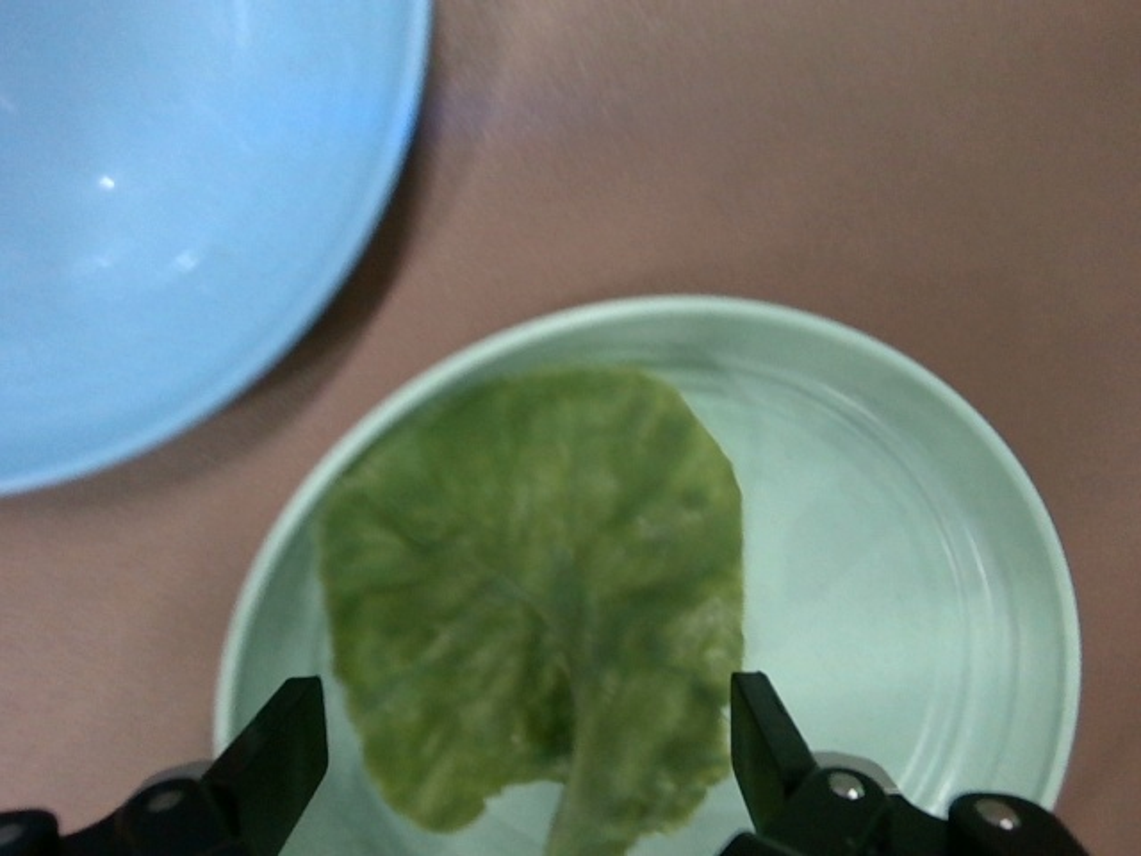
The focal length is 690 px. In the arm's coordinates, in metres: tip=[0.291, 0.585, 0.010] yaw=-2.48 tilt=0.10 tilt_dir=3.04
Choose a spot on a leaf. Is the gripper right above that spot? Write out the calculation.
Leaf: pixel (532, 543)
Spot straight below the gripper: (529, 682)
Offset right in the picture ≈ 0.002 m
Offset up in the picture ≈ 0.034 m
Picture right, in the arm's axes = (cos(yaw), sin(yaw)) = (cos(-2.48), sin(-2.48)) = (-0.789, -0.614)
Picture up, in the arm's axes = (-sin(yaw), cos(yaw)) = (0.614, -0.789)
Move = offset right × picture right + offset up × picture up = 0.002 × (-0.789, -0.614) + 0.034 × (0.614, -0.789) = (0.019, -0.028) m
New position = tip + move = (0.291, 0.585) + (0.019, -0.028) = (0.310, 0.557) m
Length of the move = √(0.019² + (-0.028)²) = 0.034 m
Lined up (within 0.02 m)? 0.034 ≥ 0.02, so no
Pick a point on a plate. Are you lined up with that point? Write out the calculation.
Plate: pixel (913, 616)
Spot straight below the gripper: (529, 682)
Offset right in the picture ≈ 0.099 m
Offset up in the picture ≈ 0.008 m
Picture right, in the arm's axes = (cos(yaw), sin(yaw)) = (cos(-2.48), sin(-2.48)) = (-0.789, -0.614)
Picture up, in the arm's axes = (-sin(yaw), cos(yaw)) = (0.614, -0.789)
Move = offset right × picture right + offset up × picture up = 0.099 × (-0.789, -0.614) + 0.008 × (0.614, -0.789) = (-0.073, -0.067) m
New position = tip + move = (0.291, 0.585) + (-0.073, -0.067) = (0.218, 0.518) m
Length of the move = √((-0.073)² + (-0.067)²) = 0.099 m
Lined up (within 0.02 m)? 0.099 ≥ 0.02, so no
